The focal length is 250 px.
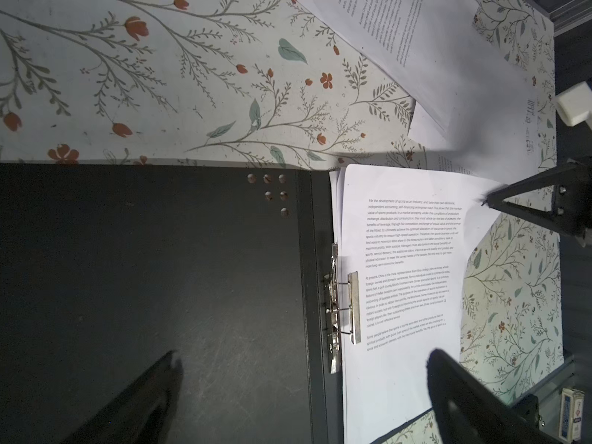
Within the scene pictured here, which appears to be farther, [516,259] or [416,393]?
[516,259]

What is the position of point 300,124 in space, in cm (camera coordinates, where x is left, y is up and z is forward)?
(-0.5, 9.2, 25.4)

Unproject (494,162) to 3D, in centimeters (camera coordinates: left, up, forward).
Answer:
(-33.9, 9.4, 41.3)

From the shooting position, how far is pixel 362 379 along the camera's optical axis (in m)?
0.279

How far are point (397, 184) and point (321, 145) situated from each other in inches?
4.40

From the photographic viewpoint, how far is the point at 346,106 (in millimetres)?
279

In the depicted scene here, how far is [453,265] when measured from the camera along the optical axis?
1.171ft

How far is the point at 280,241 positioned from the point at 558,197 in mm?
291

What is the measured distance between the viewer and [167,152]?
20.2 cm

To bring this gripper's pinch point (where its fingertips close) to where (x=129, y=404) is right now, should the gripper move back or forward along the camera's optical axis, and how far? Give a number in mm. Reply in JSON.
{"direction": "back", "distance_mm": 24}

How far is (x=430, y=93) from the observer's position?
340 millimetres

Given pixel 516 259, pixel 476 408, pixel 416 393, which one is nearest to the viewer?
pixel 476 408

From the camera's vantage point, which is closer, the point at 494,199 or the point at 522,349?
the point at 494,199

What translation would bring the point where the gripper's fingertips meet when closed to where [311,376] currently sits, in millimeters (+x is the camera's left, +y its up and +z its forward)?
(-13, -94, 156)

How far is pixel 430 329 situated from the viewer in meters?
0.332

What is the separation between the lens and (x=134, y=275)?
18.8 cm

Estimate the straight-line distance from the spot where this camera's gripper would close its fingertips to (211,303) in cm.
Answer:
13.9

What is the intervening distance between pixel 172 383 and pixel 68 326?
137mm

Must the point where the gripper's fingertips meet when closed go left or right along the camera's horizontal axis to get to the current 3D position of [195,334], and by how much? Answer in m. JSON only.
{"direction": "left", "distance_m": 0.084}

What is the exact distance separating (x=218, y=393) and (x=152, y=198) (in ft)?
0.522

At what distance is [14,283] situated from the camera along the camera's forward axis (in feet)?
0.533

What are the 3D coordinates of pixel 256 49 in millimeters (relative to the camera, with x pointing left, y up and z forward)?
(36, 151, 235)

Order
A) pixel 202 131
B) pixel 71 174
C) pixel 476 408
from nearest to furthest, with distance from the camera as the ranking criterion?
pixel 476 408, pixel 71 174, pixel 202 131

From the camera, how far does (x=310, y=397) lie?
250mm

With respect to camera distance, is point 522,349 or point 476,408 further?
point 522,349

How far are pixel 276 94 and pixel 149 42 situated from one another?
0.106 meters

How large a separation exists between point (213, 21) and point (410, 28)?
0.259m
